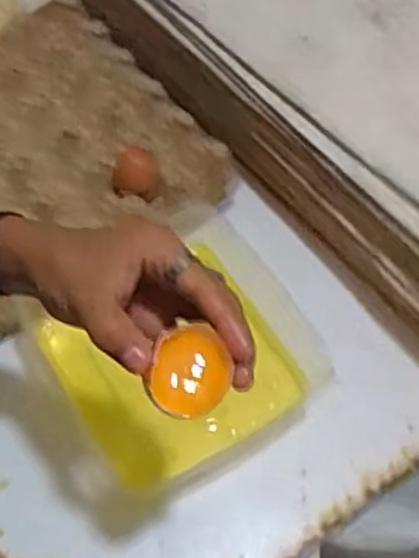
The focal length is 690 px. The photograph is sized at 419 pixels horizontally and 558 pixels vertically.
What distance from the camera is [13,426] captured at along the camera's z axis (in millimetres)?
565

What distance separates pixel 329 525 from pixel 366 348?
0.529 feet

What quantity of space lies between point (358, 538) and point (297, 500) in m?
0.363

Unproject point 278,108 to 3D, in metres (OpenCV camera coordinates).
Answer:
(0.057, -0.143, 0.616)

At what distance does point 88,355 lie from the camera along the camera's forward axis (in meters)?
0.601

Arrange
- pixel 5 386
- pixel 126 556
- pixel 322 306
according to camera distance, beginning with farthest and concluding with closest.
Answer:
pixel 322 306, pixel 5 386, pixel 126 556

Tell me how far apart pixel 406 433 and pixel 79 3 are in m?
0.549

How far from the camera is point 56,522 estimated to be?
53.1cm

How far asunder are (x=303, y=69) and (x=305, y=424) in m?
0.309

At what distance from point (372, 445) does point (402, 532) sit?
352mm

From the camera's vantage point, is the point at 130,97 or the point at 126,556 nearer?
the point at 126,556

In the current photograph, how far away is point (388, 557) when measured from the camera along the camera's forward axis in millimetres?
1011

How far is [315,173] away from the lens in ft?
2.009

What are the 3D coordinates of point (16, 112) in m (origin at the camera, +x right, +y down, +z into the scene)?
(-0.194, -0.165, 0.694)

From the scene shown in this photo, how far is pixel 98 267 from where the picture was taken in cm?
33.9

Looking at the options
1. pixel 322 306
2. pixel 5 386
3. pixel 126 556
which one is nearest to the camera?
pixel 126 556

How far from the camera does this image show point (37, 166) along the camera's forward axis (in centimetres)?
66.5

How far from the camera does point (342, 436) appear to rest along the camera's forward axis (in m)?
0.583

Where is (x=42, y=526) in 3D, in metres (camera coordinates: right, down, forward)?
(-0.133, 0.198, 0.529)

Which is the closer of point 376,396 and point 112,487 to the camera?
point 112,487

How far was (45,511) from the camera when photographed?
20.99 inches

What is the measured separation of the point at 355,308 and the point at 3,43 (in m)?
0.466

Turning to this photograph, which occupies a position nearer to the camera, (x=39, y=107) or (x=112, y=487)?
(x=112, y=487)
